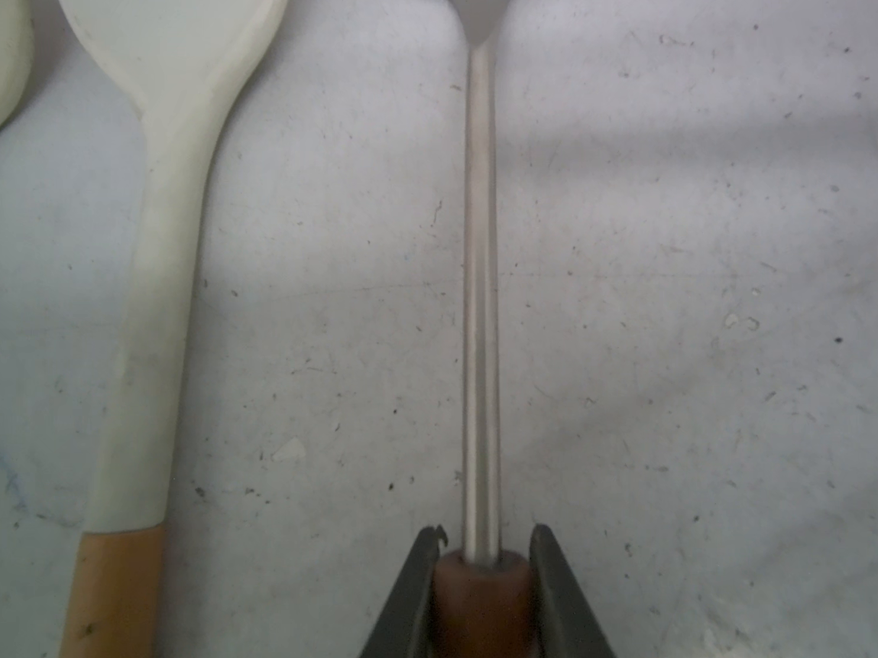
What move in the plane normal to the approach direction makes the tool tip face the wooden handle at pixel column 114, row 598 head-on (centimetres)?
Left 8.2 centimetres and down 0.7 centimetres.

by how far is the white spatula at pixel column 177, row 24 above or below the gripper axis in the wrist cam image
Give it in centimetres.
Up 10.7 centimetres.

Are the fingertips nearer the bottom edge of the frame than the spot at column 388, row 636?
No.

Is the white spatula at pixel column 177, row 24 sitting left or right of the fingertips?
Left.

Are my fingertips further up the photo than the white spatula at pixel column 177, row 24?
No.

